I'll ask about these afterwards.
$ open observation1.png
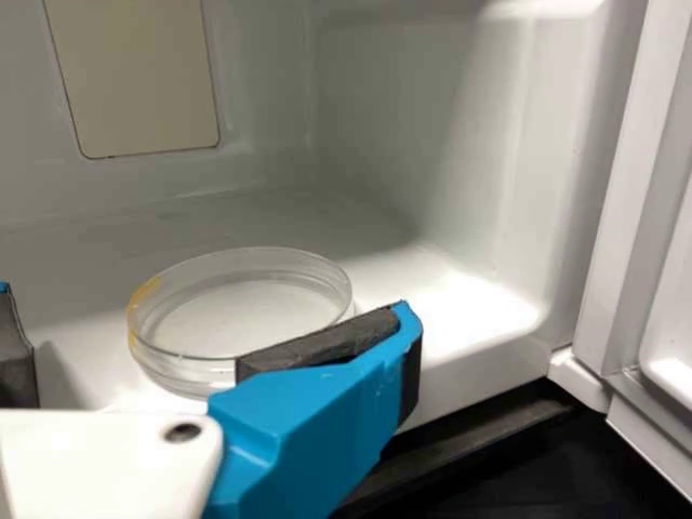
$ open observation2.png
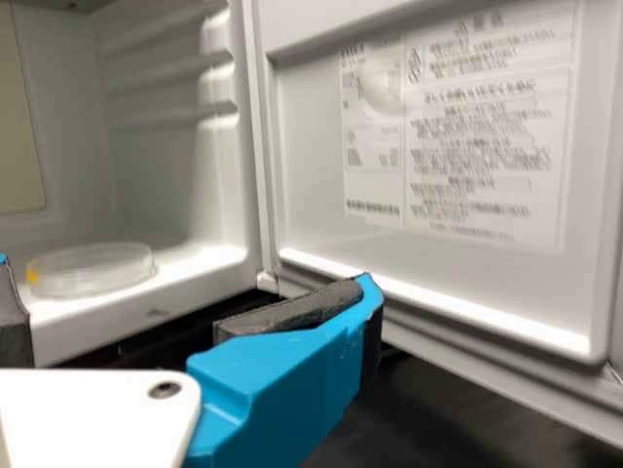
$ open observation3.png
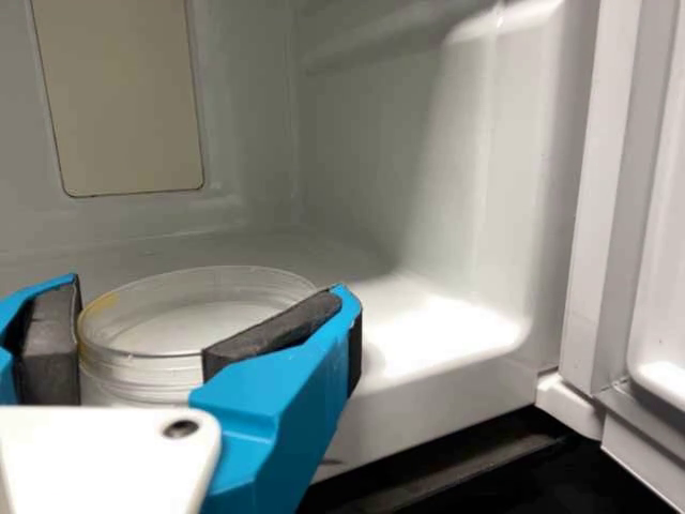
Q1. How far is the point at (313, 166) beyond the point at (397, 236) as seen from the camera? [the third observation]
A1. 11.1 cm

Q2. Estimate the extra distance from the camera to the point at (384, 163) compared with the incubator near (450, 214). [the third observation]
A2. 5.7 cm

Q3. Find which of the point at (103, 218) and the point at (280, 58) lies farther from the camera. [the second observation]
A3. the point at (103, 218)

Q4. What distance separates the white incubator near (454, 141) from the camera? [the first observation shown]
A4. 25.6 cm

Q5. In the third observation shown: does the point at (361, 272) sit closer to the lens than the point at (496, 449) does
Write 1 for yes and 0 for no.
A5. 0

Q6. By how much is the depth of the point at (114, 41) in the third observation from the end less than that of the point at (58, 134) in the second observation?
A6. 19.7 cm

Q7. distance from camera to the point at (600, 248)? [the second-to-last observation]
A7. 18.7 cm

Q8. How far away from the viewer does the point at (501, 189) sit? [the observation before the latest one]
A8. 22.0 cm

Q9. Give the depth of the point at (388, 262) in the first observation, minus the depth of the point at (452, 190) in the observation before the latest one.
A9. 4.5 cm

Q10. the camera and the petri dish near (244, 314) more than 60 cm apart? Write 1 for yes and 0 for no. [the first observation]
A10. 0

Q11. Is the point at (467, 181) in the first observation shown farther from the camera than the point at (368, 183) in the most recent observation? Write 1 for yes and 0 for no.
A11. 0

